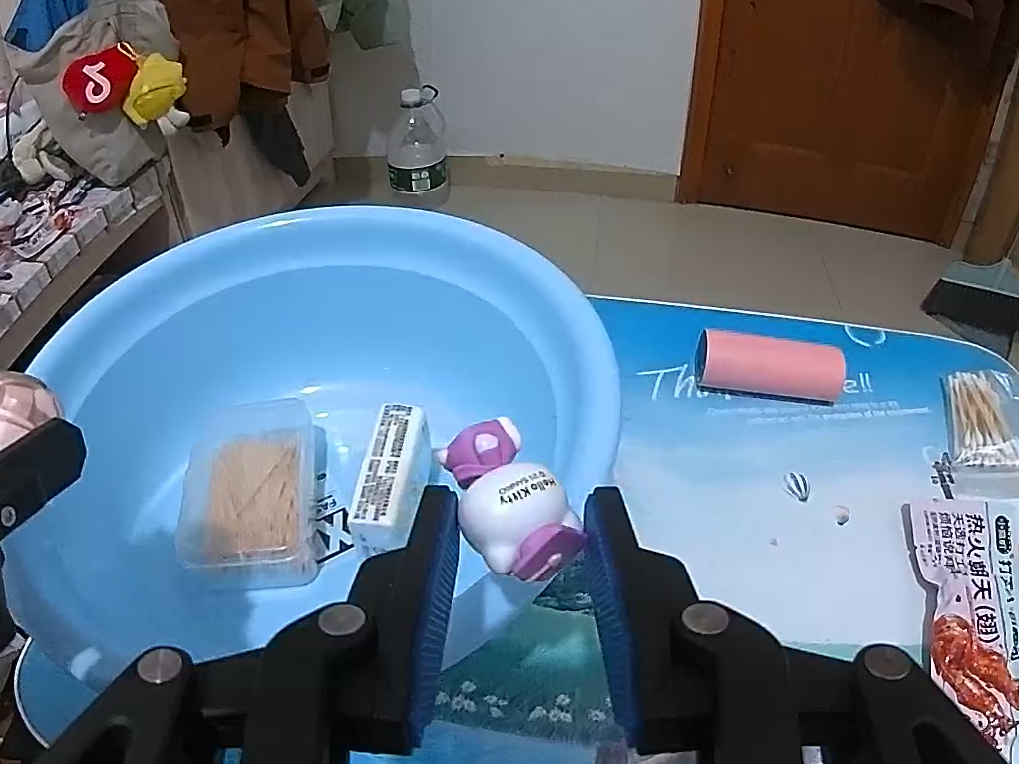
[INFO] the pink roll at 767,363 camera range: 32.3 centimetres
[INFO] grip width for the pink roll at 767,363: 3.5 centimetres
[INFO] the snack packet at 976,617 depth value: 20.8 centimetres
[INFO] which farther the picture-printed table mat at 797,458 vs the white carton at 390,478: the picture-printed table mat
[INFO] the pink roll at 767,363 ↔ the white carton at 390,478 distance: 21.5 centimetres
